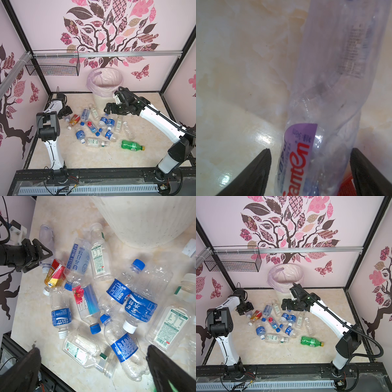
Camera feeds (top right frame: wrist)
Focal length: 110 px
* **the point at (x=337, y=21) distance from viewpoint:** 4 in
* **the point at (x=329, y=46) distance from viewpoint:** 4 in
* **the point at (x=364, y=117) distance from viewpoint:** 5 in
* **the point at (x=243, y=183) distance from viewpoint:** 3 in
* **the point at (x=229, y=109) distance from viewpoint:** 5 in
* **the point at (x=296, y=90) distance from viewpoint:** 5 in
